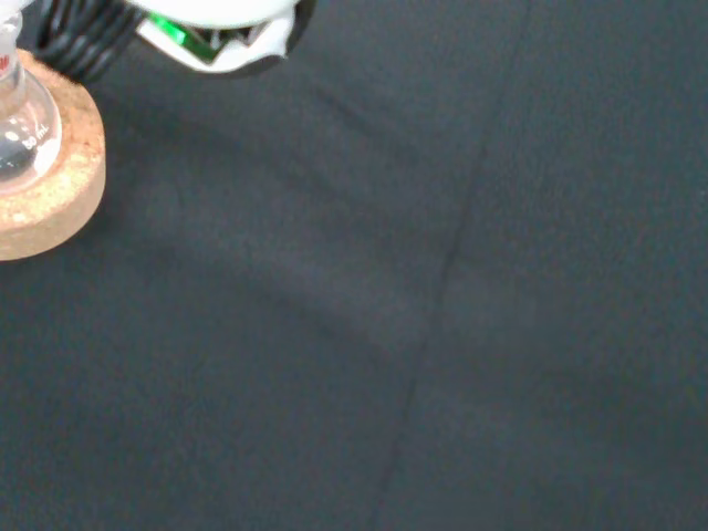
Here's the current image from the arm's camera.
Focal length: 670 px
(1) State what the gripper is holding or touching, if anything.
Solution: The gripper doesn't appear to be holding anything in view.
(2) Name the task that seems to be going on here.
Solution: Handling laboratory glassware
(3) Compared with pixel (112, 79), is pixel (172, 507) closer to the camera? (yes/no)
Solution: Yes
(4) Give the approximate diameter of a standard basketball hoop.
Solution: About 46 cm (18 inches)
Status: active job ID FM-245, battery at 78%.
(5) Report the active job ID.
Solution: FM-245
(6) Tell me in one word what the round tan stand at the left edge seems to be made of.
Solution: Cork
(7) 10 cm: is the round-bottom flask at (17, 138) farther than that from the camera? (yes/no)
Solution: Yes
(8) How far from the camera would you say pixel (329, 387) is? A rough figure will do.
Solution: 28 cm
